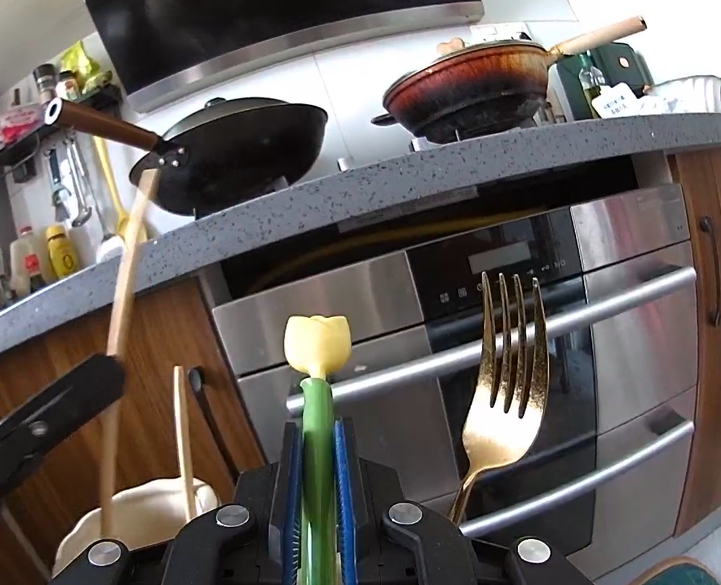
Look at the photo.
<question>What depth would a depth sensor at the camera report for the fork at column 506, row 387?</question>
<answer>about 11.7 centimeters</answer>
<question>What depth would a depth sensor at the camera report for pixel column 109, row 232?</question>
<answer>about 88.6 centimeters</answer>
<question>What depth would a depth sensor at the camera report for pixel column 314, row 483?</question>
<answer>about 10.7 centimeters</answer>
